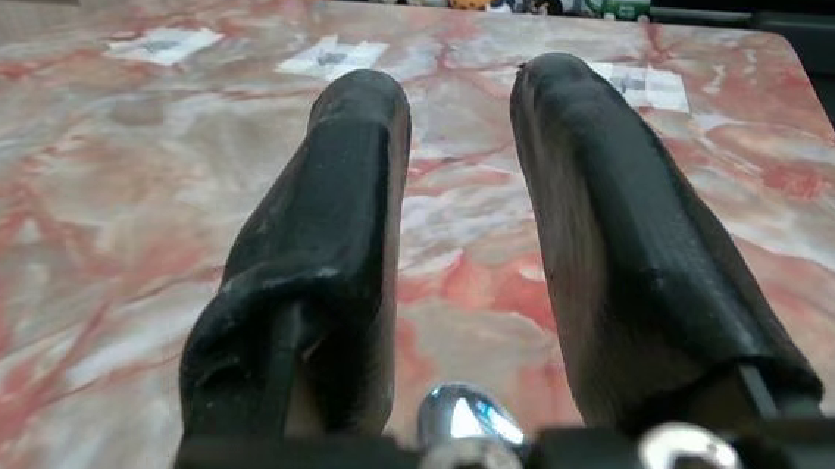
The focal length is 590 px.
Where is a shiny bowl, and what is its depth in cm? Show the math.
Position in the image: (472, 416)
Edge pixels: (417, 416), (510, 414)
Size in pixels = sqrt((510 - 417)^2 + (416 - 414)^2) = 93 px
Actual size: about 3.9 cm
Distance = focal length * actual size / size in pixels = 590 * 3.9 / 93 = 24.7 cm
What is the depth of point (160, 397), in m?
0.265
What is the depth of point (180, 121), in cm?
51.0
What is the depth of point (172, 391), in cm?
26.7
